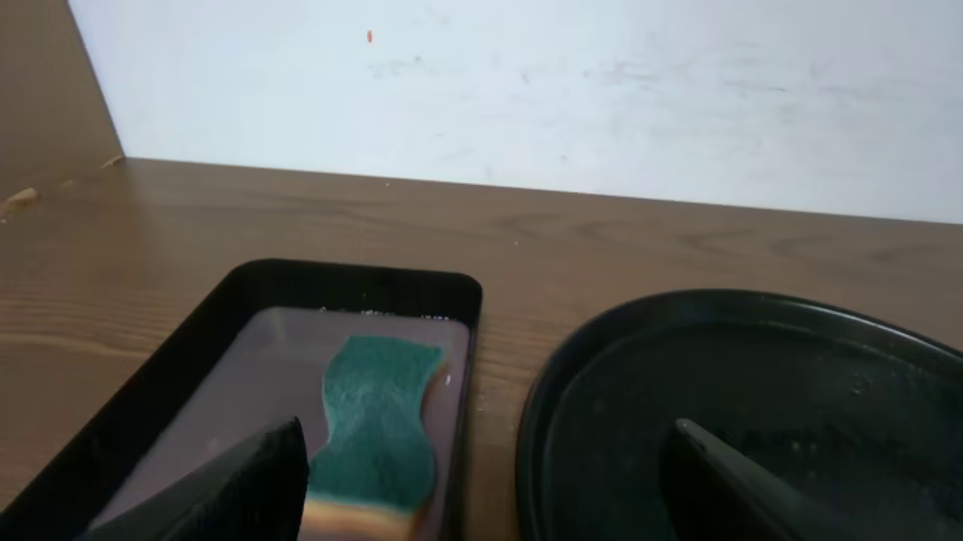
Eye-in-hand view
- the sponge located at x=372, y=465 relative offset (hand frame): left: 2.2 in, down: 4.7 in, forward: 4.0 in
